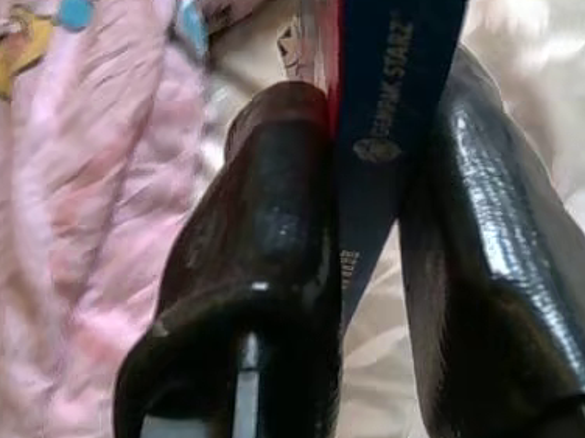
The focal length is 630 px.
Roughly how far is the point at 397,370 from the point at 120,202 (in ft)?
0.573

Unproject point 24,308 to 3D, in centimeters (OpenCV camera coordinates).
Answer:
(-13.4, 4.4, 33.0)

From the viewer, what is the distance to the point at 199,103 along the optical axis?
15.31 inches

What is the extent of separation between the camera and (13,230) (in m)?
0.350

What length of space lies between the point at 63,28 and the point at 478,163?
1.310 feet

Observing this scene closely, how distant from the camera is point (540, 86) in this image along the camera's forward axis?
297 millimetres

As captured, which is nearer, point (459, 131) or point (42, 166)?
point (459, 131)

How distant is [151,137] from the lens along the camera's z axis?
357 millimetres

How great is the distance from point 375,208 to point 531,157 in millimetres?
20

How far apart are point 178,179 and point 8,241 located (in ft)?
0.311

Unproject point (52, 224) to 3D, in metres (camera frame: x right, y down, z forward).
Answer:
(-0.125, 0.002, 0.338)

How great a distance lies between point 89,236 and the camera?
0.337m

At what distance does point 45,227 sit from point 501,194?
0.314 m

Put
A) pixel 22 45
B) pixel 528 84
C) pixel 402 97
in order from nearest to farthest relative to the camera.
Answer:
1. pixel 402 97
2. pixel 528 84
3. pixel 22 45

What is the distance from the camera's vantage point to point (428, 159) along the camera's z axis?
0.223ft

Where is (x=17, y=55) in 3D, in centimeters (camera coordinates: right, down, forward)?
(-18.1, -10.9, 42.1)

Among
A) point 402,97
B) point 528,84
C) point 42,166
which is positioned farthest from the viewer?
point 42,166

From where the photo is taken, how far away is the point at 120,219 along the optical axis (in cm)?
34.3

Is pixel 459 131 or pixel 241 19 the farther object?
pixel 241 19

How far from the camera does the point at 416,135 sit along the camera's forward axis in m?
0.065

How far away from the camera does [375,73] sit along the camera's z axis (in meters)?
0.059

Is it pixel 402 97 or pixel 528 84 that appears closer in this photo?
pixel 402 97

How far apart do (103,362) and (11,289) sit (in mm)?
67
